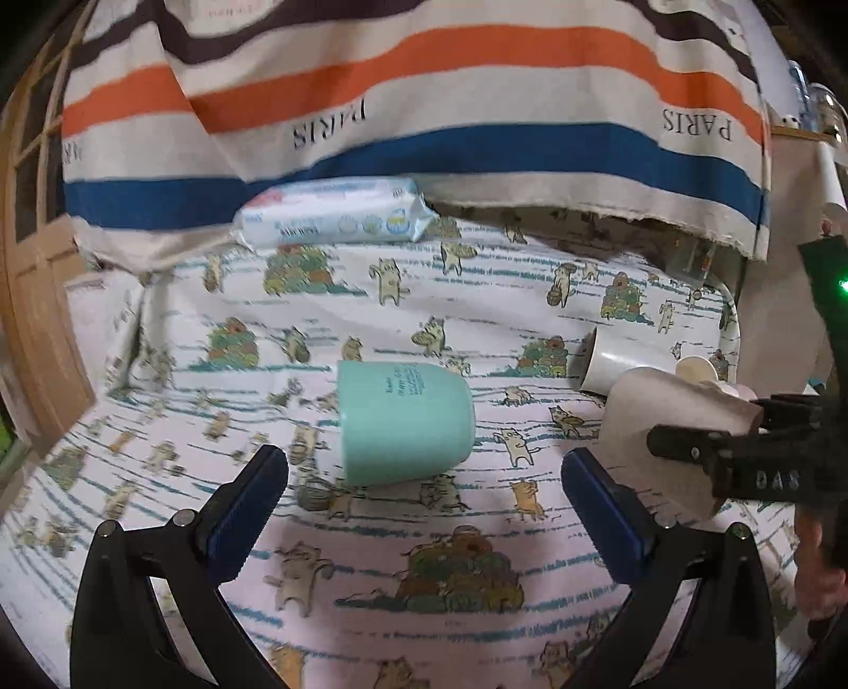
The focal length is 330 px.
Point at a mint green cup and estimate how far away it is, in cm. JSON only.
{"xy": [407, 417], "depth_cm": 19.8}
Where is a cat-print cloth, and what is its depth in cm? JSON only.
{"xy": [469, 575], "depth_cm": 16.7}
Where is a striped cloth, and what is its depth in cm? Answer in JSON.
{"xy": [625, 108], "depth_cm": 23.2}
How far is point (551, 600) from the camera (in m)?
0.146
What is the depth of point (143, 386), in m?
0.306
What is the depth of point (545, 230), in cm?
45.1
